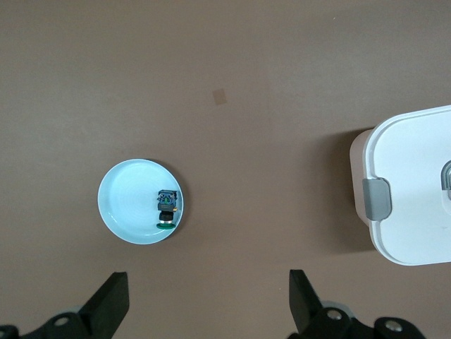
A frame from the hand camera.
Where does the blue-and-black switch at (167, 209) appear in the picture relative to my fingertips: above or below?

above

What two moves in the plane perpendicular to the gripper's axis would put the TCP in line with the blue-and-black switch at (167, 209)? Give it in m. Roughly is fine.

0.11 left, 0.05 down

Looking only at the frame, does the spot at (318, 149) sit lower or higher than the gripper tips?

higher

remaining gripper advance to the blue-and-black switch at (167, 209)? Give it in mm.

396

